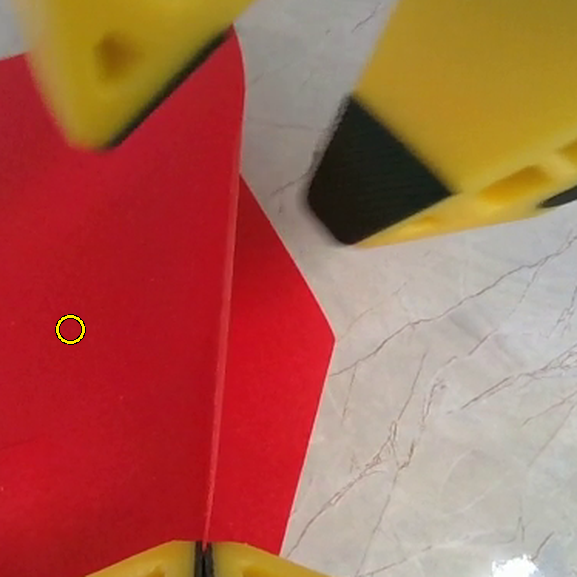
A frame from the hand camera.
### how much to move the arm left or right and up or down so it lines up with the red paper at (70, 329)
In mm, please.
31 millimetres to the left and 14 millimetres up to line up with the red paper at (70, 329).

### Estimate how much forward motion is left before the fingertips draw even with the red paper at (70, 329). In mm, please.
Still 60 millimetres.

